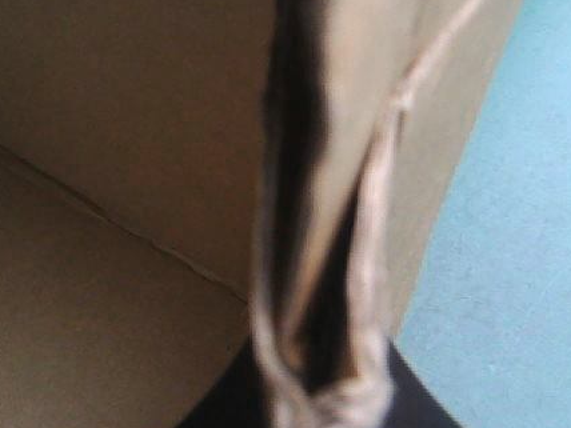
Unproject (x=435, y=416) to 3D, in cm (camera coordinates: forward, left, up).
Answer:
(8.3, -1.9, -2.5)

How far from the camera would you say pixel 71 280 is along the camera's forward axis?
256 mm

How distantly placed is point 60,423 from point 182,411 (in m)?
0.041

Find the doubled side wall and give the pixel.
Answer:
[338,154]

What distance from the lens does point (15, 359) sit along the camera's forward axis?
24.3cm

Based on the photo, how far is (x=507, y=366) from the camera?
0.246 m

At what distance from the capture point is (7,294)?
0.254 metres

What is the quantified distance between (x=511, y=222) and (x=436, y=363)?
74 mm

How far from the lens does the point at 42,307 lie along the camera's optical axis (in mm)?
251

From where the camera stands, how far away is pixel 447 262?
0.269m

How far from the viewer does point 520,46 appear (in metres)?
0.336

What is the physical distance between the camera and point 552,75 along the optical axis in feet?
1.068

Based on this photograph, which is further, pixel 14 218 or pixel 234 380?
pixel 14 218

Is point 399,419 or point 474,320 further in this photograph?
point 474,320

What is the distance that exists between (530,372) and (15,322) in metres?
0.190

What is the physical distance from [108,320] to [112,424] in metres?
0.037

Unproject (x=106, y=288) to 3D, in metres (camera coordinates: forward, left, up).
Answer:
(0.254, 0.068, -0.028)
